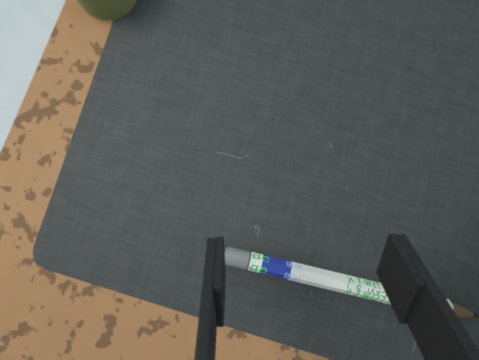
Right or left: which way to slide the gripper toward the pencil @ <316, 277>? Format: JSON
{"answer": "right"}
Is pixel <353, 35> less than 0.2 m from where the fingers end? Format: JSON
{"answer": true}
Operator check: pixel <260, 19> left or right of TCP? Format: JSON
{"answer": "left"}
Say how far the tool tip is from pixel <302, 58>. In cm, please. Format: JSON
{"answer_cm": 12.5}
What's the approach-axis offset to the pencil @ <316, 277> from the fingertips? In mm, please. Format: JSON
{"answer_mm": 29}
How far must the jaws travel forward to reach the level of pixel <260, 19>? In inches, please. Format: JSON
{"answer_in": 5.2}
